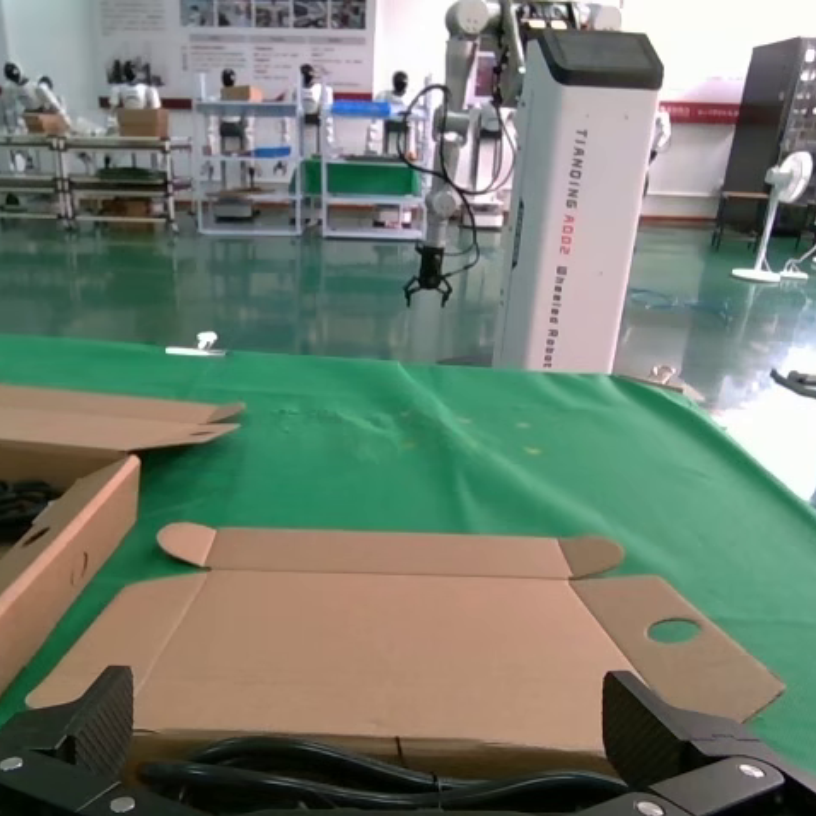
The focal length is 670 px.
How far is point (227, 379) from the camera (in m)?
0.714
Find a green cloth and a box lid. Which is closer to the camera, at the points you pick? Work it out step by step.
Green cloth: pixel (480, 463), depth ≈ 55.3 cm
Box lid: pixel (376, 641), depth ≈ 33.0 cm
Comparison: 33.0 < 55.3
Closer to the camera: box lid
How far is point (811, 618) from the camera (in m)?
0.388
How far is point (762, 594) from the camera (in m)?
0.406
